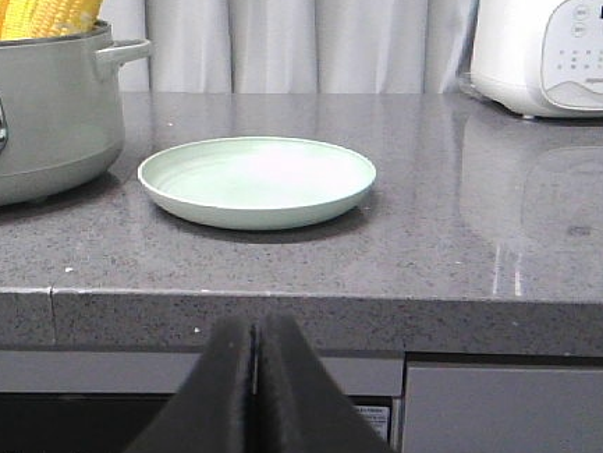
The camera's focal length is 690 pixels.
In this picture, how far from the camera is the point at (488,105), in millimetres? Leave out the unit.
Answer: 950
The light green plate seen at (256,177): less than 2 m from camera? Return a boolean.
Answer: True
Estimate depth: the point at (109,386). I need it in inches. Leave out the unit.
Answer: 18.4
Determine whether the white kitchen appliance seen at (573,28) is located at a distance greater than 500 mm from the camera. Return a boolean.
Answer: True
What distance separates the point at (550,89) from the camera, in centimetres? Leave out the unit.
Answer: 81.7
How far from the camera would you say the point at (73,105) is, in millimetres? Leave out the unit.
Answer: 534
